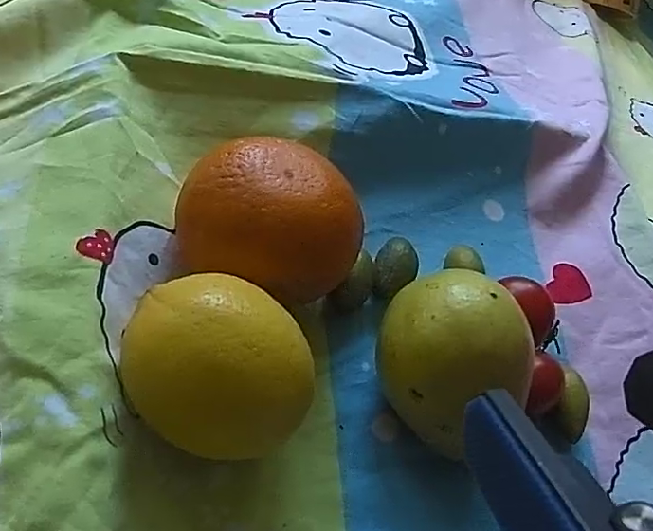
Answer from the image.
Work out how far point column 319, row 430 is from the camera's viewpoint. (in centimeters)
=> 19.2 cm
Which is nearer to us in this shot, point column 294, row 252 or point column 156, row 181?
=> point column 294, row 252
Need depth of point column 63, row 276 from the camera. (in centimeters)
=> 15.7 cm
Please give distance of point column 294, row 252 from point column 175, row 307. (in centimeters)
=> 4.3 cm
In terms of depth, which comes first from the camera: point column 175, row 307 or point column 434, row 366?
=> point column 175, row 307
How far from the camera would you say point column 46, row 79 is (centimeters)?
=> 20.8 cm
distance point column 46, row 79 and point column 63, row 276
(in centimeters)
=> 10.1 cm
